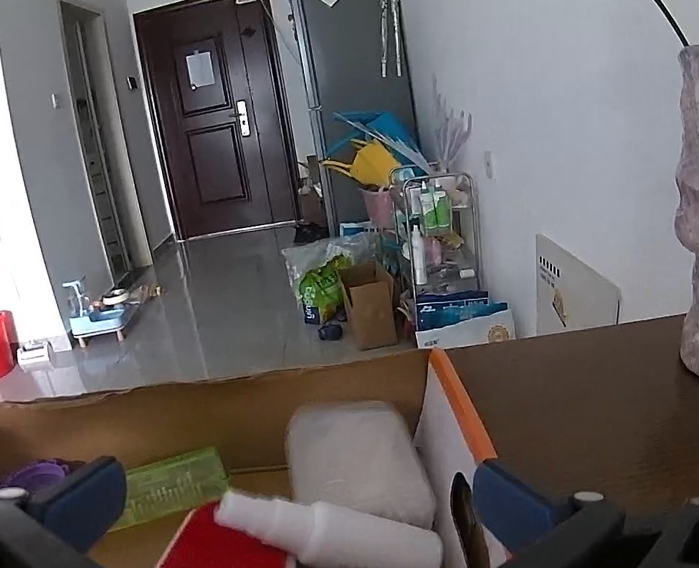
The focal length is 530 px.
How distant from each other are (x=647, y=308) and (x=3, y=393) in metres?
2.641

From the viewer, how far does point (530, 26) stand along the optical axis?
3.684 feet

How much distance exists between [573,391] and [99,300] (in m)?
2.959

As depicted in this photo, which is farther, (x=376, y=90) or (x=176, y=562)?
(x=376, y=90)

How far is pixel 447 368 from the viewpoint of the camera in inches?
10.70

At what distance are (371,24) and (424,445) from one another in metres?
2.731

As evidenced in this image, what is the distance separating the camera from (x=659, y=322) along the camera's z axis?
17.44 inches

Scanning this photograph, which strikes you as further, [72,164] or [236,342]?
[72,164]

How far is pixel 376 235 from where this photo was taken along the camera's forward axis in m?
2.611

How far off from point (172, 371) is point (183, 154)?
107.91 inches

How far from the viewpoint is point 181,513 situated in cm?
27.8

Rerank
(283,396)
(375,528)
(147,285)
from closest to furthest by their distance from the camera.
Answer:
(375,528)
(283,396)
(147,285)

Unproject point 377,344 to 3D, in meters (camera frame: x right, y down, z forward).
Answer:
(0.114, 0.244, 2.160)

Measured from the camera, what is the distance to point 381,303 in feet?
6.946

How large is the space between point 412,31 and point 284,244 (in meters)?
1.986

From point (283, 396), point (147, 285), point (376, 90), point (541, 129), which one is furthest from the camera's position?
point (147, 285)

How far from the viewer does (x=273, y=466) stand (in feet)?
1.023

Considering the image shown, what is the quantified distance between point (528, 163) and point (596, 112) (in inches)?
15.96

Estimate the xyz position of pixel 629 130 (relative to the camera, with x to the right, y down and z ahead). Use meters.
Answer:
(0.493, -0.276, 0.818)

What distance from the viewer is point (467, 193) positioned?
70.72 inches

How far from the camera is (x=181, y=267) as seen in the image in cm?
383.8

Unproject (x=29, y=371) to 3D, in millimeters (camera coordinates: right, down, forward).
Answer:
(-1649, 427, 2383)

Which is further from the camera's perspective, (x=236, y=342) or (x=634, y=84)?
(x=236, y=342)
